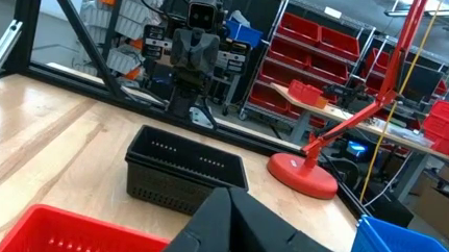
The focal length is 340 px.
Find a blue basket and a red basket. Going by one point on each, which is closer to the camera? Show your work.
Blue basket: at (406, 250), depth ≈ 44.3 cm
Red basket: at (340, 44), depth ≈ 404.2 cm
Comparison: 44.3 < 404.2
Closer to the camera: blue basket
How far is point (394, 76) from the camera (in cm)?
68.6
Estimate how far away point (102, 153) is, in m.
0.51
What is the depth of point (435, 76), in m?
3.77
